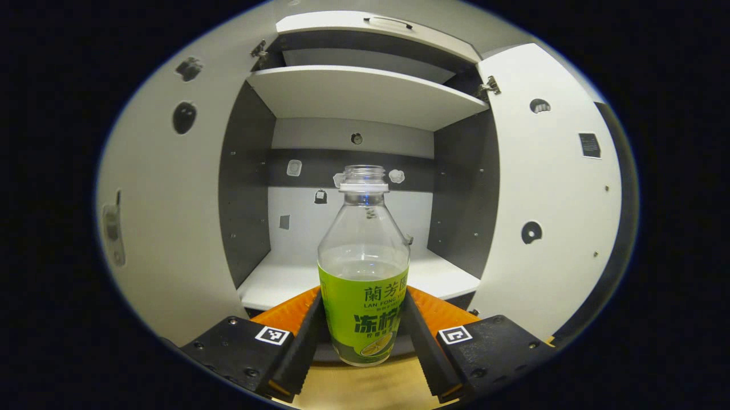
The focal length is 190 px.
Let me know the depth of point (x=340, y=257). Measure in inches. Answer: 3.9 in.
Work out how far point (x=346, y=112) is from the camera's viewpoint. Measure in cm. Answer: 41.9 cm.
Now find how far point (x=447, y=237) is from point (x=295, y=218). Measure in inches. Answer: 16.4 in.
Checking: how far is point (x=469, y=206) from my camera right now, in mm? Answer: 375 mm.
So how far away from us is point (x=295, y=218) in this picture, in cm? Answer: 46.7 cm.
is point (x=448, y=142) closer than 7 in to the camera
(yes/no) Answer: No.
